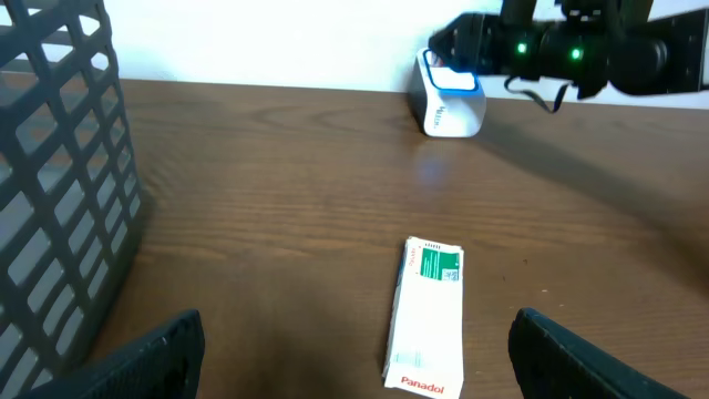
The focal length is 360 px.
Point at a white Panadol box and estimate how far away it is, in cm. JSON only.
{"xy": [424, 354], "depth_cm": 25.5}
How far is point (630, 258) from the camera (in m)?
0.384
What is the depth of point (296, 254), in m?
0.334
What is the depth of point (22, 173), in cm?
15.5
